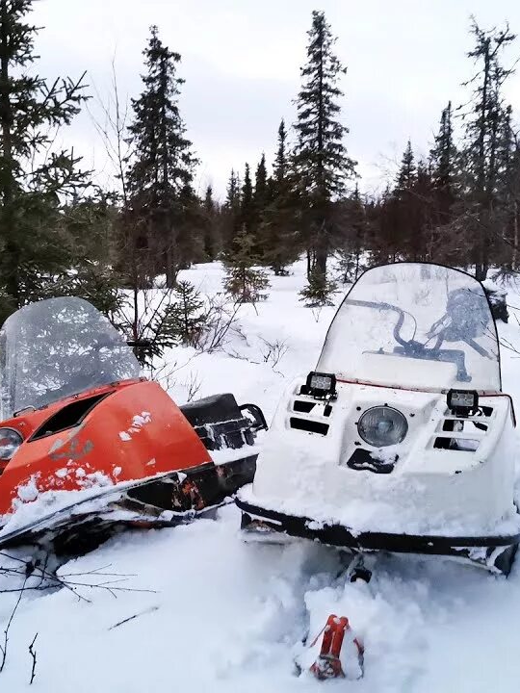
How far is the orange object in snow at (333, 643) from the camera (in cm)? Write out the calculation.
Opposite edges: (333, 614), (333, 678)
True size ≈ 25.2 cm
Size in pixels = 678 - 614 = 64 px
Focal length ≈ 600 px
Distance = focal length × true size / size in pixels = 600 × 25.2 / 64 = 236.2 cm
